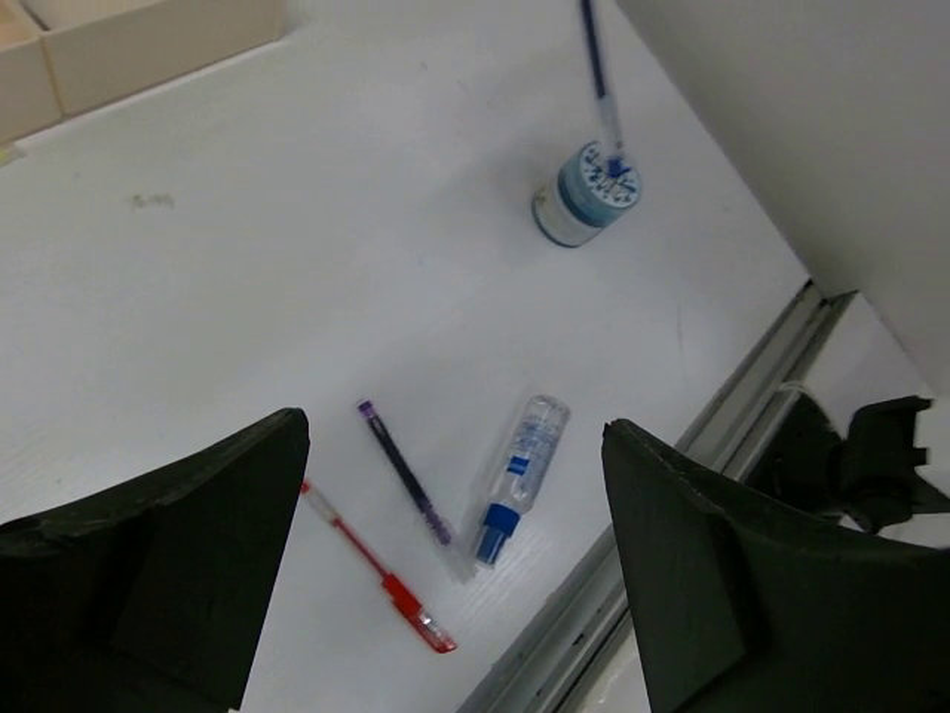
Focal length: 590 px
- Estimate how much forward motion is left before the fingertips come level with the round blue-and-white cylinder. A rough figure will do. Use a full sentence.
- The fingertips would draw even with the round blue-and-white cylinder after a forward move of 31 cm.
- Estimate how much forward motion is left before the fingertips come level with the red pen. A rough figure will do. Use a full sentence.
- The fingertips would draw even with the red pen after a forward move of 4 cm.
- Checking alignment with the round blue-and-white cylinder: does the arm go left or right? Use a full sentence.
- Relative to the end effector, the round blue-and-white cylinder falls on the right.
